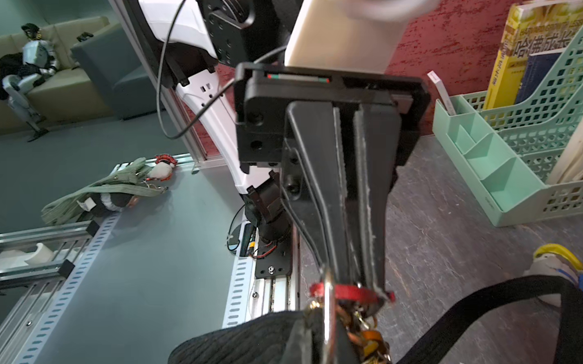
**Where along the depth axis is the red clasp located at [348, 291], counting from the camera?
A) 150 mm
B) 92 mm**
B

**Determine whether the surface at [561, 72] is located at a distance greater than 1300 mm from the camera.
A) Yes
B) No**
B

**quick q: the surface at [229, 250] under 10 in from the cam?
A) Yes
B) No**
B

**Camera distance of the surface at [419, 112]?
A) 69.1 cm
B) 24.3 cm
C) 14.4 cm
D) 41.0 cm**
C

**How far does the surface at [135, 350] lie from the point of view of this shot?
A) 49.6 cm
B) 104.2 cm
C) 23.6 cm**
A

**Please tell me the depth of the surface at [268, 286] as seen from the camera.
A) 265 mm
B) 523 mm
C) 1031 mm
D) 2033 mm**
B

